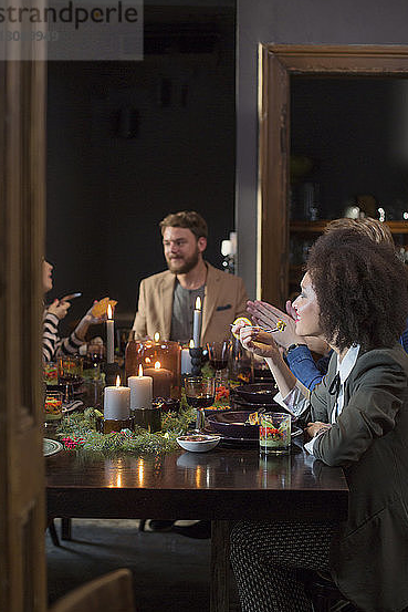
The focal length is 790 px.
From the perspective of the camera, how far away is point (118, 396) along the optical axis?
6.88 feet

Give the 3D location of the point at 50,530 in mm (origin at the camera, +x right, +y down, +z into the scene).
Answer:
(-662, 966, 3376)

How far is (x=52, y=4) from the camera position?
540cm

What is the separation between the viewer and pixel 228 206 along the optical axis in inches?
251

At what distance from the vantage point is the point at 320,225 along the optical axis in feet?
21.7

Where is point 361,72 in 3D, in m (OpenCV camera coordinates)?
(0.88, -1.30, 4.41)

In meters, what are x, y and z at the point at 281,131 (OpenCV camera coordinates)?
(0.44, -0.99, 4.46)

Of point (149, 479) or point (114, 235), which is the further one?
point (114, 235)

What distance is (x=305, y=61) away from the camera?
440 cm

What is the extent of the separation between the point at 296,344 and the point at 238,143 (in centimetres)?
199

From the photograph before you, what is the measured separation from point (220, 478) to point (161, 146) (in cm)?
493

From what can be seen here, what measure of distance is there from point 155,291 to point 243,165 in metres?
0.89

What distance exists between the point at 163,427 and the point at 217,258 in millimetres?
4214

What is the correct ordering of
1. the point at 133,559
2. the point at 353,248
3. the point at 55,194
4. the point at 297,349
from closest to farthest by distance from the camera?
the point at 353,248 → the point at 297,349 → the point at 133,559 → the point at 55,194

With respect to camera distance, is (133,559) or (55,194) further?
(55,194)

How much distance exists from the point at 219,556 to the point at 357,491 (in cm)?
63

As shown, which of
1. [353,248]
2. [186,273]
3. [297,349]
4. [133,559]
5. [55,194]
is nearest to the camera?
[353,248]

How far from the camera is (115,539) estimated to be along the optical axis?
3.53 metres

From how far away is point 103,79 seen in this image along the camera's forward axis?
6369mm

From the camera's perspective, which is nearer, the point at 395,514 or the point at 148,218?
the point at 395,514

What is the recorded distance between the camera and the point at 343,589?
181 centimetres

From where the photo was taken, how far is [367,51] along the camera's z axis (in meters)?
4.41

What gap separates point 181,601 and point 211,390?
983 mm
